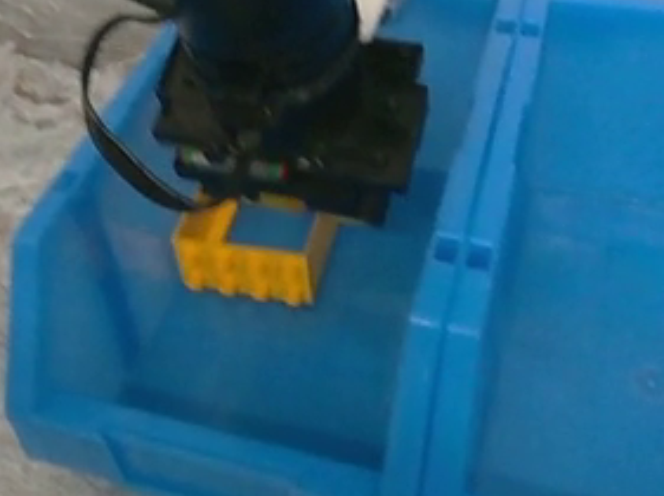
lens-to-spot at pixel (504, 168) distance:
33.2 cm
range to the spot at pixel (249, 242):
45.1 cm
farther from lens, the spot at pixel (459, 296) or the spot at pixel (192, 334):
The spot at pixel (192, 334)
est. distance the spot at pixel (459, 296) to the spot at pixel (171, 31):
18.9 cm
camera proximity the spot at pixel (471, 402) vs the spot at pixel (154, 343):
The spot at pixel (471, 402)
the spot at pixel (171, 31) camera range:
39.9 cm
